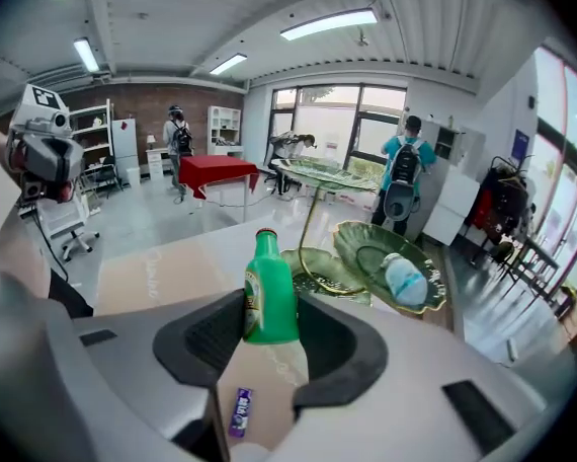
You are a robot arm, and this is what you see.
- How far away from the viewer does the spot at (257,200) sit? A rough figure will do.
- 272 centimeters
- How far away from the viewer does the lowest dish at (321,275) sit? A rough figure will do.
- 39 centimeters
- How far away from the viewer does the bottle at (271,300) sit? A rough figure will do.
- 9 centimeters
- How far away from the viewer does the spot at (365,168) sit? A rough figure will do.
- 296 centimeters
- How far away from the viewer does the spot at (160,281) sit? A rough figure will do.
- 28 centimeters
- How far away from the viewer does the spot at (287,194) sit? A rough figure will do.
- 327 centimeters
